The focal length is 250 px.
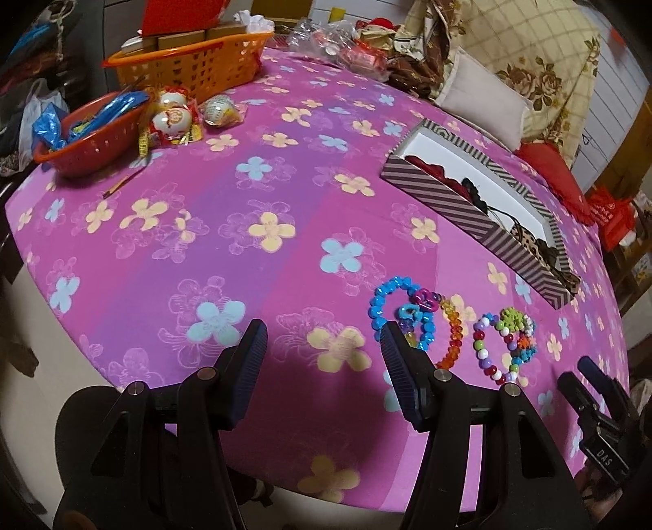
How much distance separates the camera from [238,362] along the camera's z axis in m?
0.08

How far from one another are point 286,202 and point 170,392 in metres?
0.19

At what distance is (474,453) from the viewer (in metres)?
0.13

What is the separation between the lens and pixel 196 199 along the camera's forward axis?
0.21 metres

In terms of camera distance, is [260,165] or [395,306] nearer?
[395,306]

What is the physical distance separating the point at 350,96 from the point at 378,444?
571 mm

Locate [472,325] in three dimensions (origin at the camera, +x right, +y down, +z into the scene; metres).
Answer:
(0.137, 0.053, 0.196)

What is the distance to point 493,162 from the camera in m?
0.35

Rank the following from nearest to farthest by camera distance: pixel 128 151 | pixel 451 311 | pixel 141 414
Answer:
pixel 141 414, pixel 451 311, pixel 128 151

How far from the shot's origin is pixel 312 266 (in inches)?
7.63

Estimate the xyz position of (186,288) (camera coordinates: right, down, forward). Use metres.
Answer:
(-0.097, 0.016, 0.161)

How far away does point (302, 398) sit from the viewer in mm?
139

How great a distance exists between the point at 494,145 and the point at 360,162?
0.54 metres

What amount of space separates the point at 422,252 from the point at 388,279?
55 mm

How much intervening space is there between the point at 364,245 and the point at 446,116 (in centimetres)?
61.3

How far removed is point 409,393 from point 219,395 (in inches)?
2.49

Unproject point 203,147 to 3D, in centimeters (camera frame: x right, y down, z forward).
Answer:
(-14.2, -14.2, 25.1)

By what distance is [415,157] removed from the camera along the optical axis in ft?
0.92

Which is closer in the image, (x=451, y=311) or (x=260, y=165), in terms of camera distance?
(x=451, y=311)

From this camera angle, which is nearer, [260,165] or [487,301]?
[487,301]

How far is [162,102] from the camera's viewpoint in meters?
0.22

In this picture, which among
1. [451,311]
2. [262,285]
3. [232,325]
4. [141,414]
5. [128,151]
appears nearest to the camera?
[141,414]

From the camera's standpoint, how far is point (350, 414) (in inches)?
5.47
